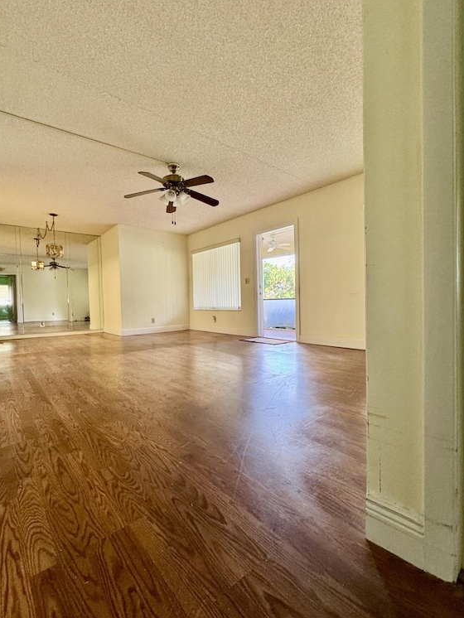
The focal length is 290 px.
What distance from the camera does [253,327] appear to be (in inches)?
240

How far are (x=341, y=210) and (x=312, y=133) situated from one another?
164 centimetres

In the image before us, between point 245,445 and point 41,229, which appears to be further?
point 41,229

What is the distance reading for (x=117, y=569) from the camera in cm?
78

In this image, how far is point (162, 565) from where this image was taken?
0.79m

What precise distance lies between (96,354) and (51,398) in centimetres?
216

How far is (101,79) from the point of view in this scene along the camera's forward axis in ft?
7.34

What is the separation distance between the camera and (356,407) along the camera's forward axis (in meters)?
1.98

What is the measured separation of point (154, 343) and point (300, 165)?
384cm

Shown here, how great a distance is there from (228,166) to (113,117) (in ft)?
5.22

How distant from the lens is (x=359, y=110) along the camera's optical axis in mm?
2727

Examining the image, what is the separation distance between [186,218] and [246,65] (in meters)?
4.25

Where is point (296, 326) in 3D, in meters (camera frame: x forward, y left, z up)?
(5.23, -1.17, -0.33)

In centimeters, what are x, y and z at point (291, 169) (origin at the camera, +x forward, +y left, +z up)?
(401, -83, 195)

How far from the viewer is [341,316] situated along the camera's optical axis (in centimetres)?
457

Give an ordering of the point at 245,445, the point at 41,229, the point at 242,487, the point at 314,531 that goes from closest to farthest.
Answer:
the point at 314,531 → the point at 242,487 → the point at 245,445 → the point at 41,229

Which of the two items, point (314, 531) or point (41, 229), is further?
point (41, 229)

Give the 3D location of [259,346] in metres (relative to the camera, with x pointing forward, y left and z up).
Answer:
(4.82, -0.46, -0.63)

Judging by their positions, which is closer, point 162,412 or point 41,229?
point 162,412

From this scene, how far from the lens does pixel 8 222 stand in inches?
249

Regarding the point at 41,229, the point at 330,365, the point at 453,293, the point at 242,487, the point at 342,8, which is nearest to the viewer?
the point at 453,293

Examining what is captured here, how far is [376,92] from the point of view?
812mm

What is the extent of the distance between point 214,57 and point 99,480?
106 inches
